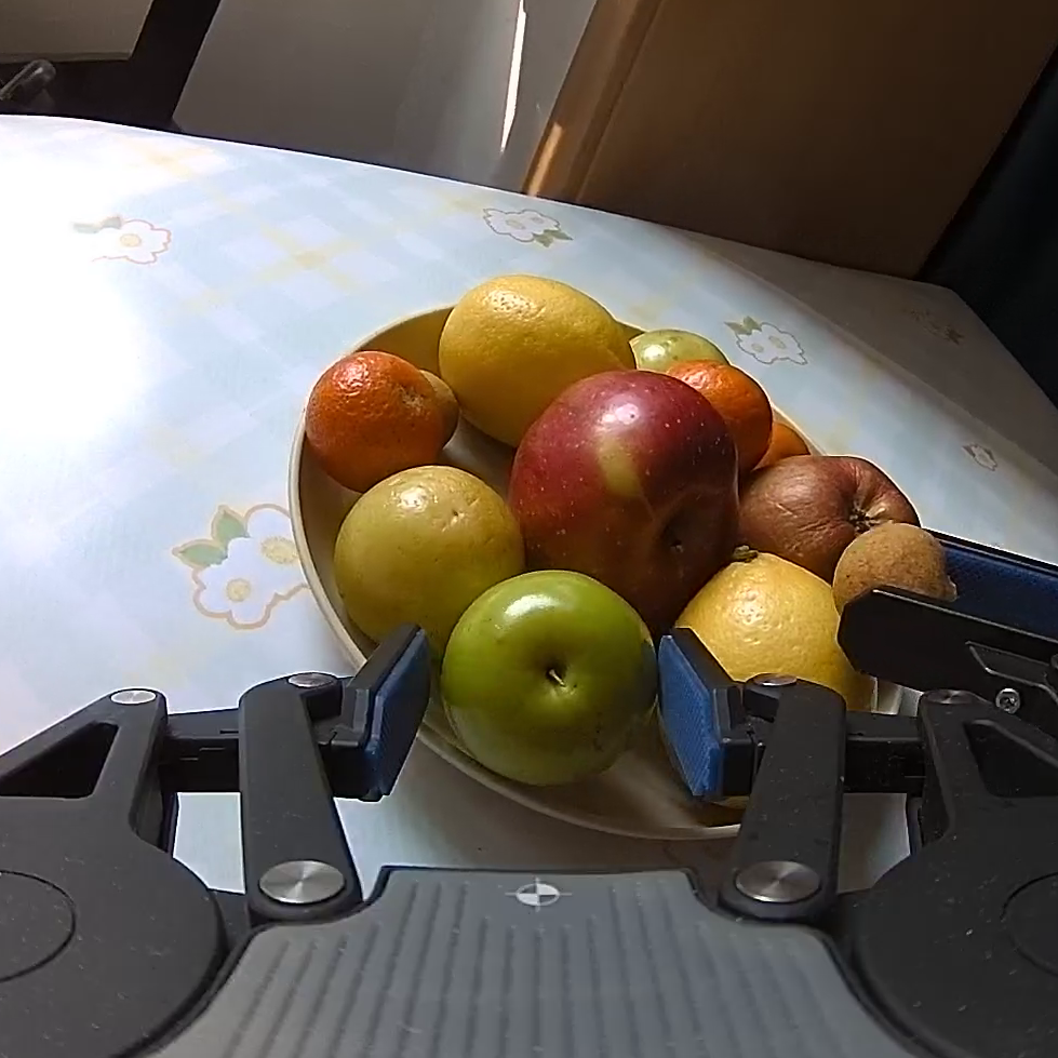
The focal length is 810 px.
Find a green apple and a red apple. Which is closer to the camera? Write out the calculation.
Green apple: at (551, 659), depth ≈ 13.9 cm
Red apple: at (623, 494), depth ≈ 18.6 cm
Comparison: 13.9 < 18.6
Closer: green apple
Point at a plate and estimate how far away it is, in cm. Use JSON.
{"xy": [635, 797], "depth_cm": 18.3}
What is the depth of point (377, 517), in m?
0.182
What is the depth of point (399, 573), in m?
0.179
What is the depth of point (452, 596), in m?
0.181
